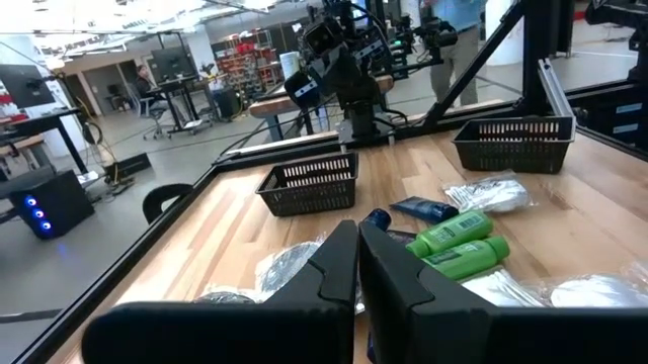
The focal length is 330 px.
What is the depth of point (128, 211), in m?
3.249
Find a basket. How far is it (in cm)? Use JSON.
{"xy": [307, 186], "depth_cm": 47.6}
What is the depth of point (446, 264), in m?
0.302
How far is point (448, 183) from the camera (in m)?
0.503
